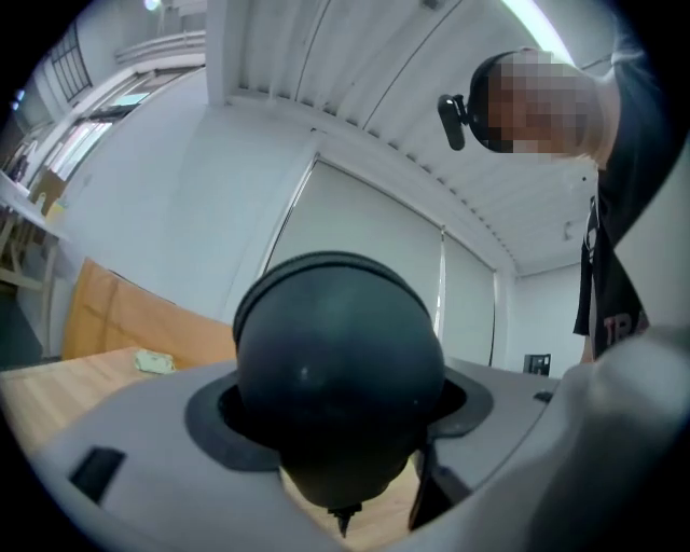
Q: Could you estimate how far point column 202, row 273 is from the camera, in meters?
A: Approximately 0.667 m.
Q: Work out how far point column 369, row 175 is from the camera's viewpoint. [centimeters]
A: Close to 154.3 cm.
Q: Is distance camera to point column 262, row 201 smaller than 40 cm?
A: no
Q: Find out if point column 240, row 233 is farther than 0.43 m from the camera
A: yes
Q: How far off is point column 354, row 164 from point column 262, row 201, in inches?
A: About 42.8 in apart.
